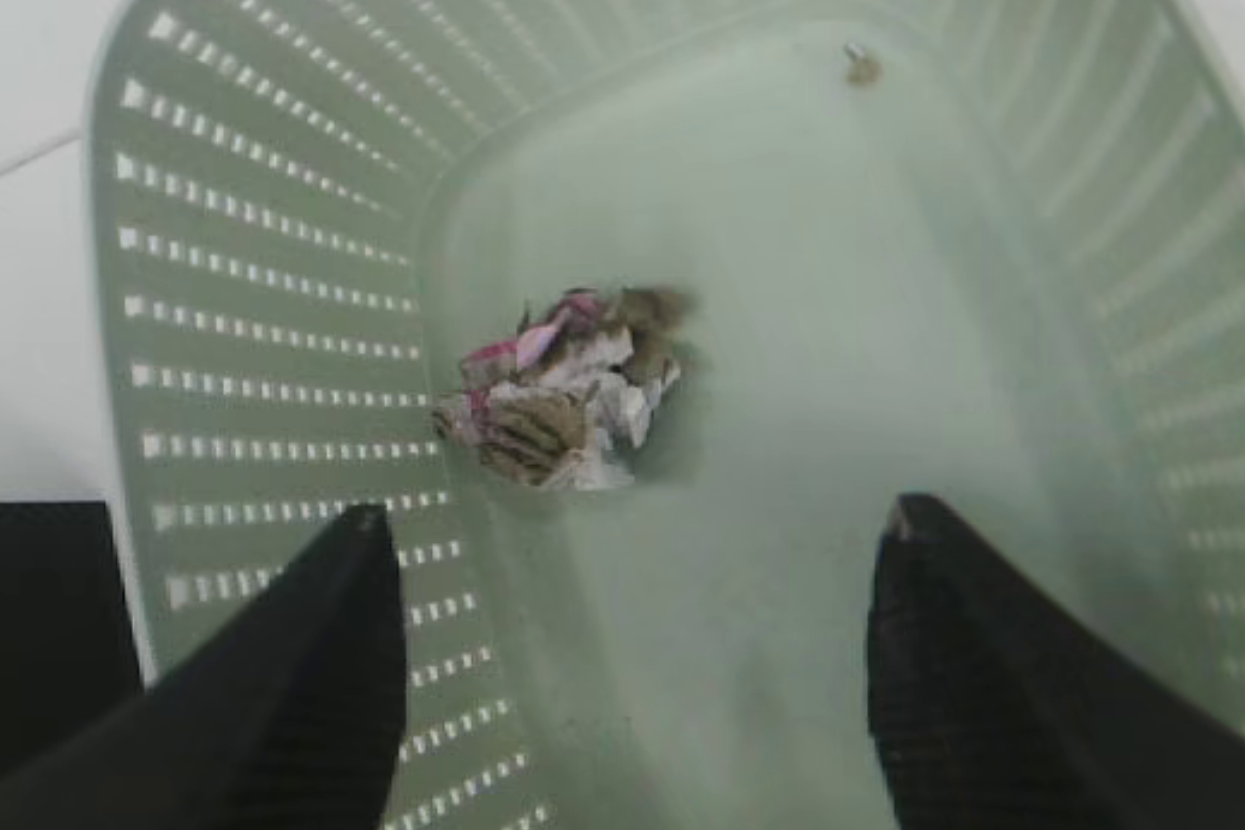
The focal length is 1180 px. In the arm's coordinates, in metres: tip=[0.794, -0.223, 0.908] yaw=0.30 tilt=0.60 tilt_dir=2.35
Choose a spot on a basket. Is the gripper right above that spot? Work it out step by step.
Basket: pixel (803, 42)
Where the gripper would land: (795, 467)
Offset right in the image ≈ 0.002 m
Offset up in the image ≈ 0.088 m
Image right, in the arm's axes = (cos(yaw), sin(yaw)) = (cos(0.30), sin(0.30)) = (0.955, 0.296)
Image up, in the arm's axes = (-sin(yaw), cos(yaw)) = (-0.296, 0.955)
Move = offset right · image right + offset up · image up = 0.002 · (0.955, 0.296) + 0.088 · (-0.296, 0.955) = (-0.024, 0.085) m
Goal = tip + move = (0.794, -0.223) + (-0.024, 0.085) = (0.770, -0.138) m
Distance to move = √((-0.024)² + 0.085²) = 0.088 m
Lined up (within 0.02 m)? 0.088 ≥ 0.02, so no
